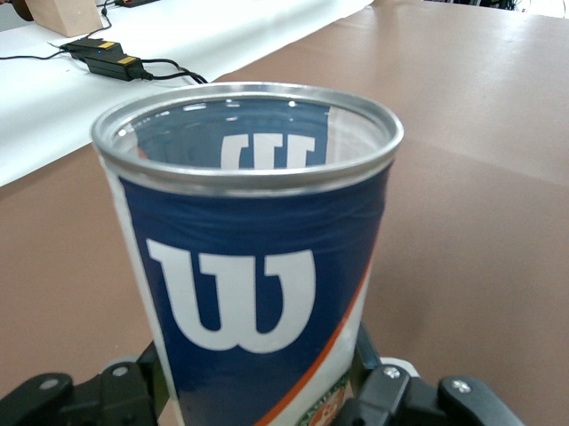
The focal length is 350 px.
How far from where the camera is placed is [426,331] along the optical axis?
0.859ft

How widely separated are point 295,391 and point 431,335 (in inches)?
7.28

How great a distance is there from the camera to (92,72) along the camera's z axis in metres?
0.648

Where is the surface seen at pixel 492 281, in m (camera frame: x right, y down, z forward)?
(0.176, 0.056, 0.293)

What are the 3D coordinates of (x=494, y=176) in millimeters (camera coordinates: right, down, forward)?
(242, -48, 400)

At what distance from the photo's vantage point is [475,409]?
0.303ft

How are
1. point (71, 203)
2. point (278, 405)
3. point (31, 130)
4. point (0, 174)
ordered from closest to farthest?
point (278, 405) → point (71, 203) → point (0, 174) → point (31, 130)

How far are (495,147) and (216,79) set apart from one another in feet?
1.505

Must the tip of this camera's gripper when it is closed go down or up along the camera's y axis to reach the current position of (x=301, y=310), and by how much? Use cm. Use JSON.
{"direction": "up", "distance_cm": 3.5}

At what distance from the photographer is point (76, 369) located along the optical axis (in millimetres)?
244

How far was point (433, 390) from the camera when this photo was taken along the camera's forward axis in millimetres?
110

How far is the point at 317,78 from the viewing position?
611 mm

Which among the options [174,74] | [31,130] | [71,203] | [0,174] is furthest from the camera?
[174,74]

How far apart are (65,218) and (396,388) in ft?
1.220

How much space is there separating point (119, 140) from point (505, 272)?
320 mm

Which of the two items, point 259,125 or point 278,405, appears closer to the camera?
point 278,405

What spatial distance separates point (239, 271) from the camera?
8.9 cm

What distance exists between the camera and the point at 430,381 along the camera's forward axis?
23.5 cm

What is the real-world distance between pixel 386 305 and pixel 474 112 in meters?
0.386

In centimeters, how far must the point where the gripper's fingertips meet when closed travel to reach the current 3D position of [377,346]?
12.3

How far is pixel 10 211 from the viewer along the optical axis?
0.368 m

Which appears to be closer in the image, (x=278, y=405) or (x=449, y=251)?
(x=278, y=405)

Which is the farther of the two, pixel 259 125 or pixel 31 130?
pixel 31 130

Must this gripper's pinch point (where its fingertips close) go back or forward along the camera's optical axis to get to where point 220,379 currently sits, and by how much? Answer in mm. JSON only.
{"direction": "back", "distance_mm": 58}

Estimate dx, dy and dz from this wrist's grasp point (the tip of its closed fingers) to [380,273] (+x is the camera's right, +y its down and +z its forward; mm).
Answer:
(91, -12, 137)

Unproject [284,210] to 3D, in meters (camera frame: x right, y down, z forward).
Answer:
(-0.001, -0.001, 0.083)
